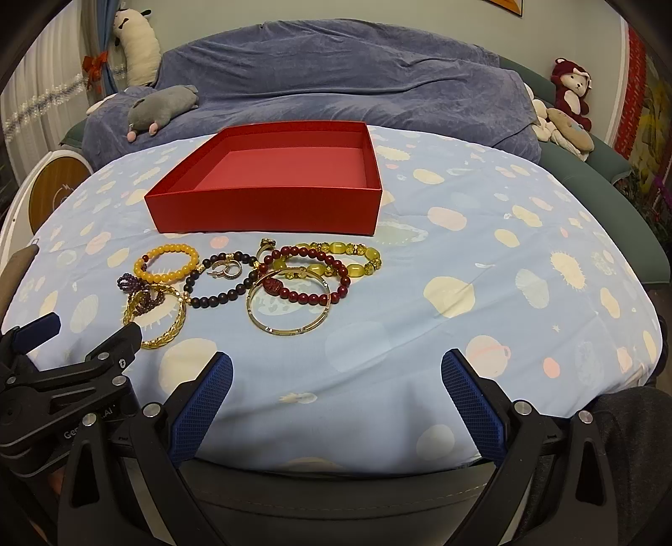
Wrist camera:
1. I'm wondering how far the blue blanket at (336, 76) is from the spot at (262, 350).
about 1.374 metres
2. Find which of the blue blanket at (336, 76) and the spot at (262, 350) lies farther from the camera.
the blue blanket at (336, 76)
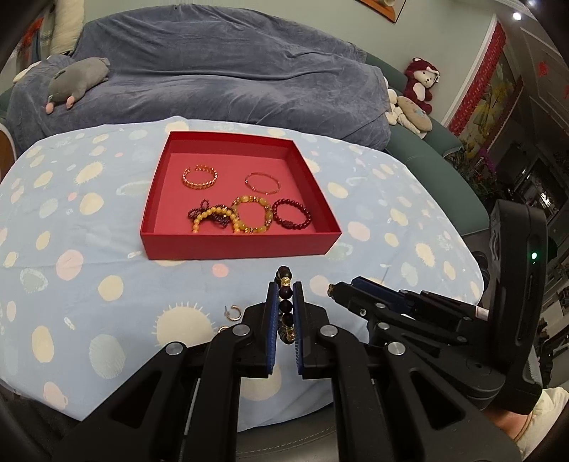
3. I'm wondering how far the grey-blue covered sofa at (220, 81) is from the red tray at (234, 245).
about 1.020 metres
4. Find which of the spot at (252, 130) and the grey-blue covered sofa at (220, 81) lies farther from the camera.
the grey-blue covered sofa at (220, 81)
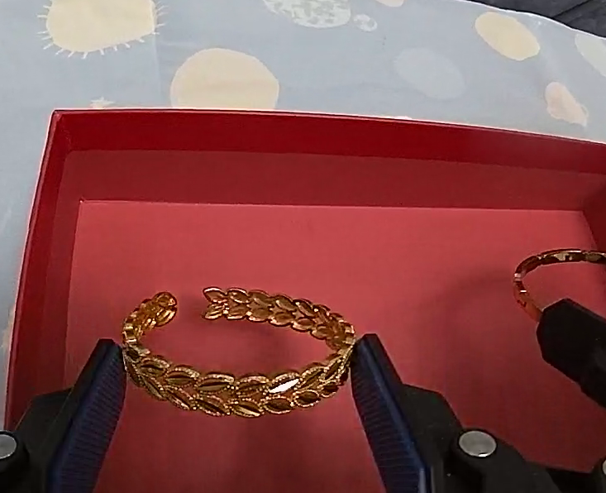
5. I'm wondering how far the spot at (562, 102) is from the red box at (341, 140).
about 0.191 metres
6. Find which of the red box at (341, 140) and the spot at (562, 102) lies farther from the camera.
the spot at (562, 102)
